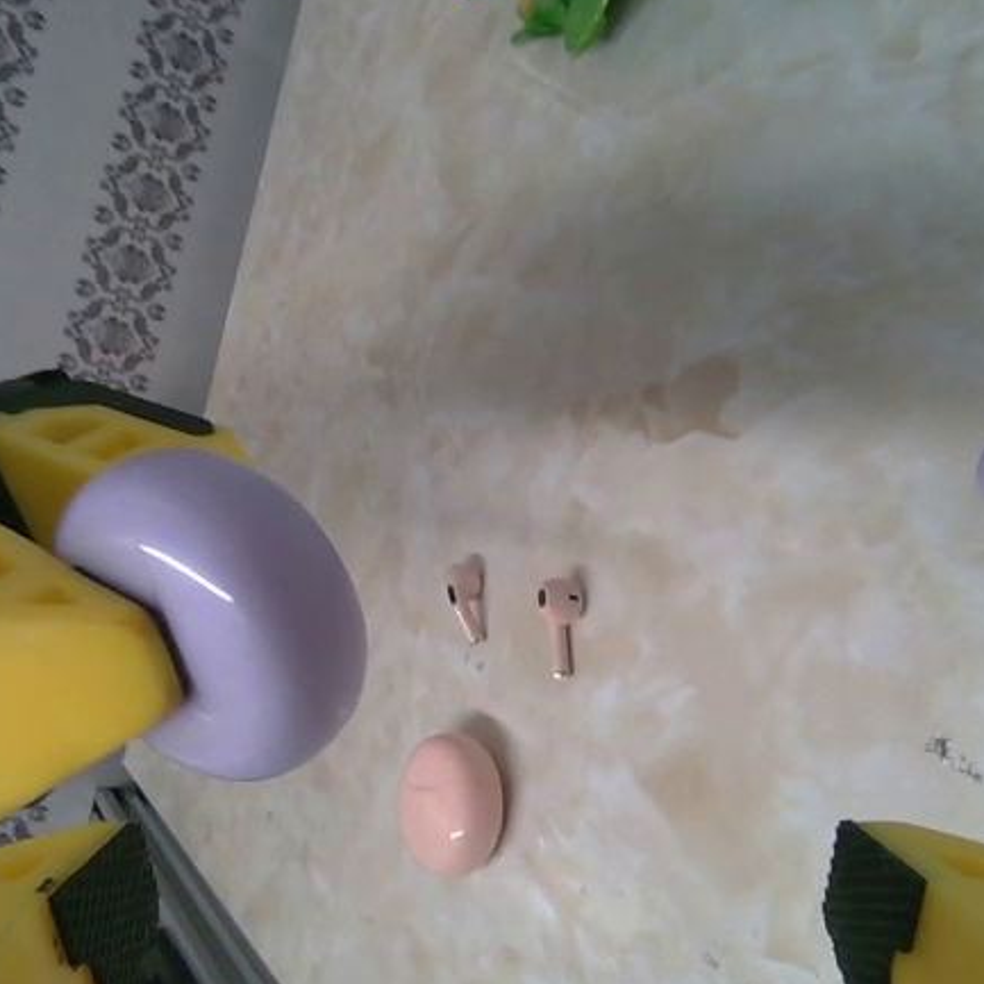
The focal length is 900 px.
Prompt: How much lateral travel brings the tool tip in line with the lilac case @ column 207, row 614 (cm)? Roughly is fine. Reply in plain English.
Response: Laterally, the lilac case @ column 207, row 614 lies away from the gripper tips by 3 centimetres to the left.

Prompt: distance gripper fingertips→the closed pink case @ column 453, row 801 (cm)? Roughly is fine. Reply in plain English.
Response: The closed pink case @ column 453, row 801 is located 22 centimetres from the end effector's fingertips.

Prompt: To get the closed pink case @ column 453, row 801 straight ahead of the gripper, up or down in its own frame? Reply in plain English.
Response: To aim directly at the closed pink case @ column 453, row 801, the end effector must shift, in its own frame, down.

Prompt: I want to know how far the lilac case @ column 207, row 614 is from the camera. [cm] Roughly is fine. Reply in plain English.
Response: The lilac case @ column 207, row 614 lies at roughly 11 centimetres from the camera.

